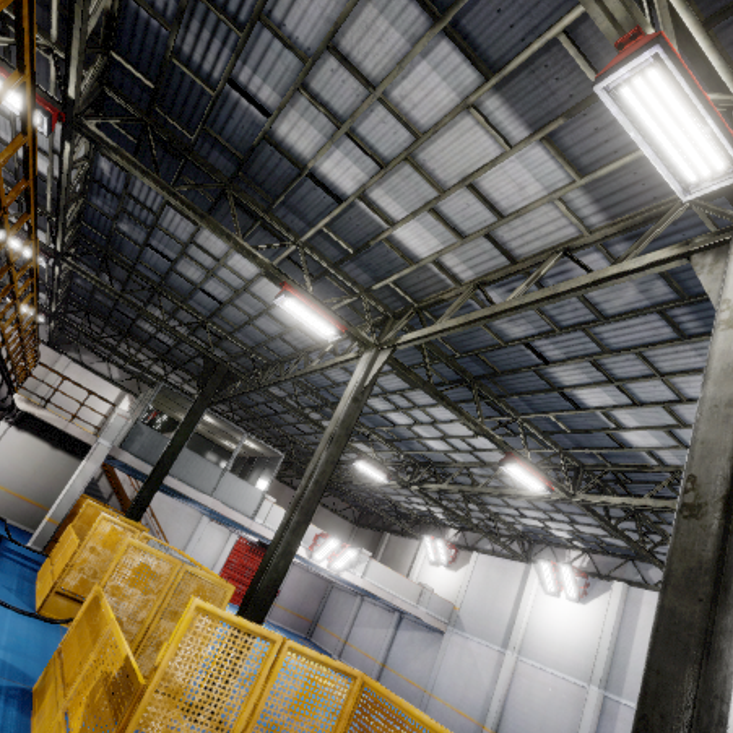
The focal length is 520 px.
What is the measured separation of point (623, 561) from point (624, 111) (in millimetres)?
20399

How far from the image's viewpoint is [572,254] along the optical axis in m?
8.88

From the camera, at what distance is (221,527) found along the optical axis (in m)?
31.8

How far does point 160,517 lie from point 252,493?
39.7 ft

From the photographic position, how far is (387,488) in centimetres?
2831

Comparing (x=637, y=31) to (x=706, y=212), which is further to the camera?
(x=706, y=212)

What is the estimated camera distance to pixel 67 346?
28664 mm

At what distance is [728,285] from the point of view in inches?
222

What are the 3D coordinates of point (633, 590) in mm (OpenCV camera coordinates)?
(10028, 8544, 20064)

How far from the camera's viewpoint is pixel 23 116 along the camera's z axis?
16.3 feet

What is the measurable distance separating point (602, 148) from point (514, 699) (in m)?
21.6

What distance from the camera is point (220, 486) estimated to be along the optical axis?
2056cm

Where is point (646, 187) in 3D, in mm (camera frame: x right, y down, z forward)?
(3753, -2400, 7368)

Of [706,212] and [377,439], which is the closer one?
[706,212]

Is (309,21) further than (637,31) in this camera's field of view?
Yes

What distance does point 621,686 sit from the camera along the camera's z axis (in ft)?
60.4

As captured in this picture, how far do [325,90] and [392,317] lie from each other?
18.3 feet

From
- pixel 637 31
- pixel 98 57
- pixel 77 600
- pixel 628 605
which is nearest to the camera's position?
pixel 637 31

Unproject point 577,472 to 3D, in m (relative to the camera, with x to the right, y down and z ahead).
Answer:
(6.11, 3.12, 15.47)

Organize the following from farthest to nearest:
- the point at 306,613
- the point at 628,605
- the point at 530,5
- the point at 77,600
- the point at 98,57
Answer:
the point at 306,613 > the point at 628,605 > the point at 77,600 > the point at 98,57 > the point at 530,5

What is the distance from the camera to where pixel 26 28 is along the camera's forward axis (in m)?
4.01

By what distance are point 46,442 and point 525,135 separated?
21140 mm

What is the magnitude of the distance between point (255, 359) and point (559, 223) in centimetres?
1338
